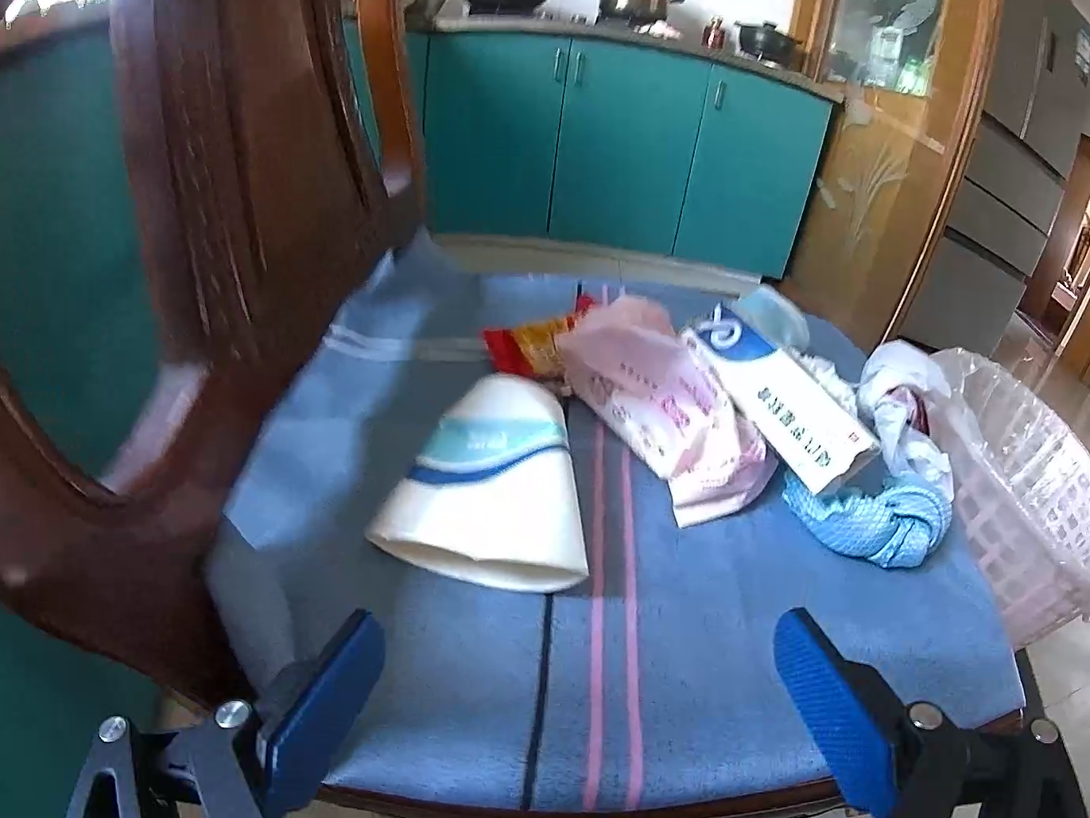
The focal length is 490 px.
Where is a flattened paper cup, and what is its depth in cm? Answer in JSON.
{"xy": [490, 492], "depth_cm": 19.9}
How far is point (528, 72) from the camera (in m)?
1.043
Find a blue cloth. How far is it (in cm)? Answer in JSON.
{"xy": [455, 683], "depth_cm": 16.7}
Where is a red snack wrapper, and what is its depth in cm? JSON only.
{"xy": [530, 344], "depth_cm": 28.9}
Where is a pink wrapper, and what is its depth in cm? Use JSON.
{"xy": [665, 408], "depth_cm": 25.4}
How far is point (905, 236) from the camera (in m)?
0.879
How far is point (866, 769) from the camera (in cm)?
6.1
